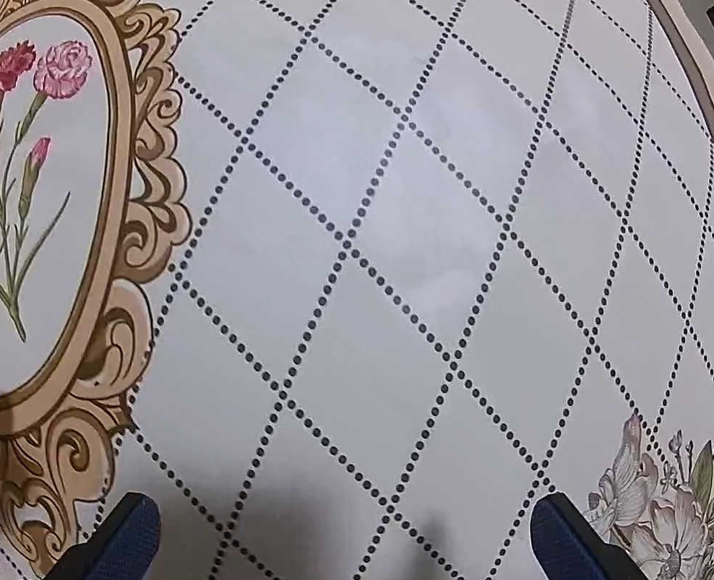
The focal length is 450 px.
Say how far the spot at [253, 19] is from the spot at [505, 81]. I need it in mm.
about 127 millimeters

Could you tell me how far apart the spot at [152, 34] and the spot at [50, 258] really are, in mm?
about 125 millimeters

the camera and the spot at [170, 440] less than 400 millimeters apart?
yep

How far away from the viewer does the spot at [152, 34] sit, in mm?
about 187 millimeters

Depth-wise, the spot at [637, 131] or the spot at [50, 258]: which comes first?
the spot at [50, 258]

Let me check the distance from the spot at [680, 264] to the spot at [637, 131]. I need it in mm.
about 76 millimeters

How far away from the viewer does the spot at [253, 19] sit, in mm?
about 192 millimeters

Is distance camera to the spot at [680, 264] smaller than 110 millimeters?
nope

